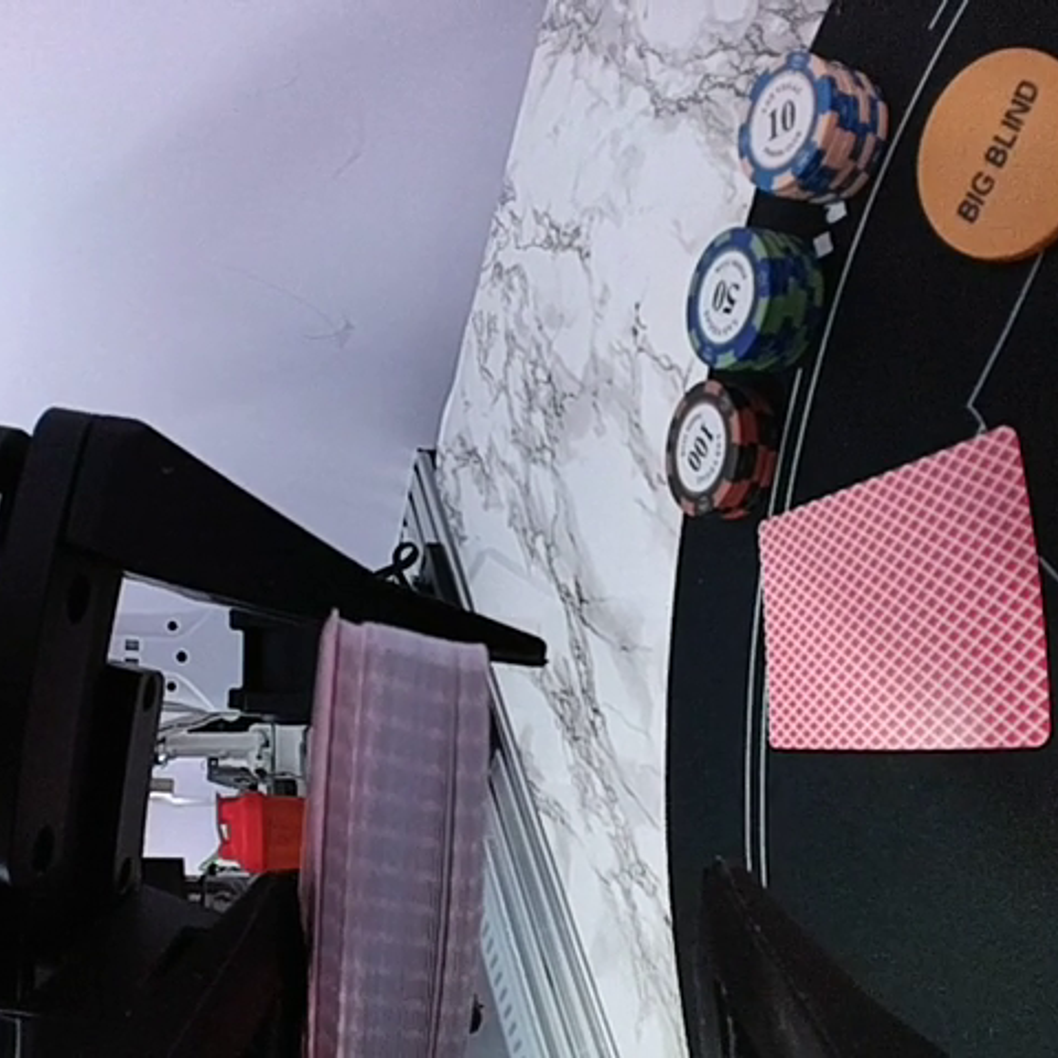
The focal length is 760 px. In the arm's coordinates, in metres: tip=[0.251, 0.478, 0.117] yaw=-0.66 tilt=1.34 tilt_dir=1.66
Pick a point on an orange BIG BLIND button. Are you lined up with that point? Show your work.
Orange BIG BLIND button: at (1010, 155)
Where the gripper would land if lowered straight down: (973, 826)
Gap right in the picture ≈ 0.052 m
Gap up in the picture ≈ 0.127 m
Picture right, in the arm's axes = (cos(yaw), sin(yaw)) = (cos(-0.66), sin(-0.66)) = (0.790, -0.613)
Picture up, in the arm's axes = (-sin(yaw), cos(yaw)) = (0.613, 0.790)
Move = gap right × picture right + gap up × picture up = 0.052 × (0.790, -0.613) + 0.127 × (0.613, 0.790) = (0.119, 0.068) m
Goal = tip + move = (0.251, 0.478) + (0.119, 0.068) = (0.370, 0.546) m
Distance to move = √(0.119² + 0.068²) = 0.137 m
Lined up (within 0.02 m)? 0.137 ≥ 0.02, so no
